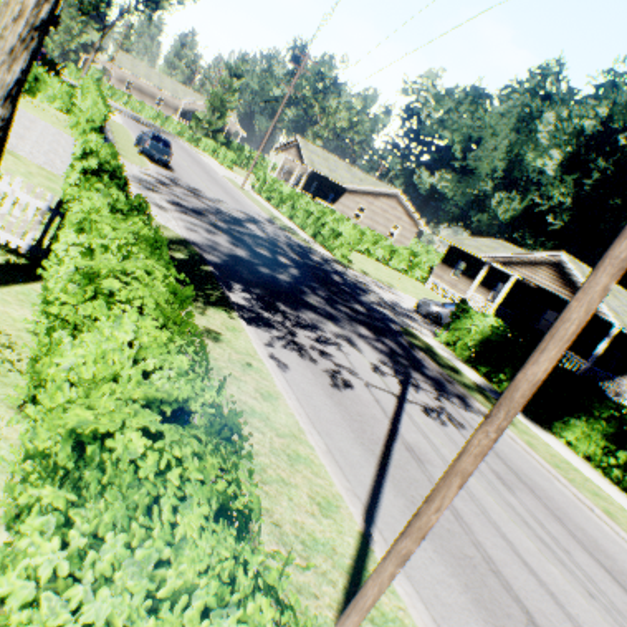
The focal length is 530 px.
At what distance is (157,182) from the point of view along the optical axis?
2554cm

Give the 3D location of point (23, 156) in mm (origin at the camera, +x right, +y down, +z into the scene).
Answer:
(-9121, -4949, 15591)

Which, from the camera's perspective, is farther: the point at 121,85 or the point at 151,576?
the point at 121,85

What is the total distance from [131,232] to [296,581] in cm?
507

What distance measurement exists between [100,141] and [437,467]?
1371 cm

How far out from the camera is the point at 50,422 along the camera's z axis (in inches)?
166

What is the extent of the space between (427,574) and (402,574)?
51 centimetres

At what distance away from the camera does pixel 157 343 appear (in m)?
4.55

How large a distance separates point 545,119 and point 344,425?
83.7 metres

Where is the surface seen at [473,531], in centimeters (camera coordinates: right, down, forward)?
(262, 366, 931)

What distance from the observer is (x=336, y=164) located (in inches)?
2264

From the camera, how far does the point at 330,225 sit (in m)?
36.3

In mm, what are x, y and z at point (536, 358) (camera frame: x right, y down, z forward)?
(1797, 366, 4623)

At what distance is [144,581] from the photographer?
204 cm

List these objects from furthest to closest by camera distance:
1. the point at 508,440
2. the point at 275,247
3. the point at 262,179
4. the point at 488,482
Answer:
the point at 262,179 > the point at 275,247 > the point at 508,440 > the point at 488,482

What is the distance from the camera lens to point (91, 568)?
7.29 ft

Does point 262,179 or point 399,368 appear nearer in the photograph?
point 399,368

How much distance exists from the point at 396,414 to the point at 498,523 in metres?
3.26

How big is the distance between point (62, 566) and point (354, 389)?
10.9m

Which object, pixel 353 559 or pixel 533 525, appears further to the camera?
pixel 533 525

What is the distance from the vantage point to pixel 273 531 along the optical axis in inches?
243

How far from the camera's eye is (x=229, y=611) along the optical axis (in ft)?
7.35

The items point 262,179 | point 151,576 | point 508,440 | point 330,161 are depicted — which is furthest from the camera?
point 330,161
